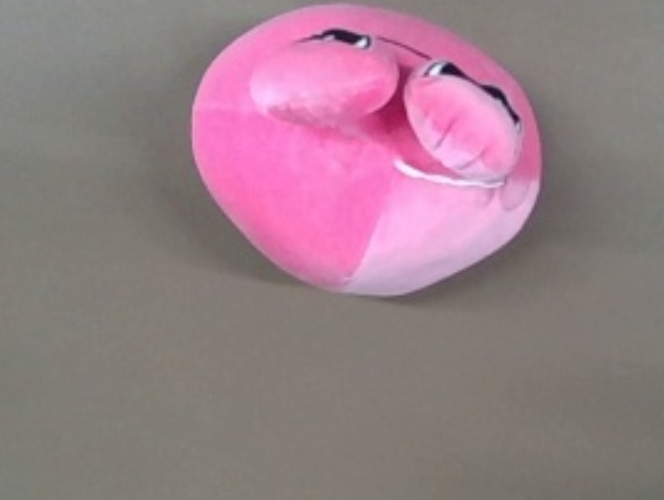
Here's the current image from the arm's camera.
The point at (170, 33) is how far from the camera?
Roughly 22.9 inches.
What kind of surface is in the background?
It is a plain, grey-brown surface.
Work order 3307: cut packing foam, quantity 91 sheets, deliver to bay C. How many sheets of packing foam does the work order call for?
The work order calls for 91 sheets.
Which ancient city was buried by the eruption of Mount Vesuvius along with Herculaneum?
Pompeii
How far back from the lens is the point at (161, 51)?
Maybe 22.9 inches.
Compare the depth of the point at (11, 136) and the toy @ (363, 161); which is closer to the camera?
the toy @ (363, 161)
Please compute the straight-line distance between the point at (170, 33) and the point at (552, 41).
roughly 9.0 inches
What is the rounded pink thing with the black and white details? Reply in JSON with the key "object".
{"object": "plush toy"}
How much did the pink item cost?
The photo doesn't show its price, so I can't tell.
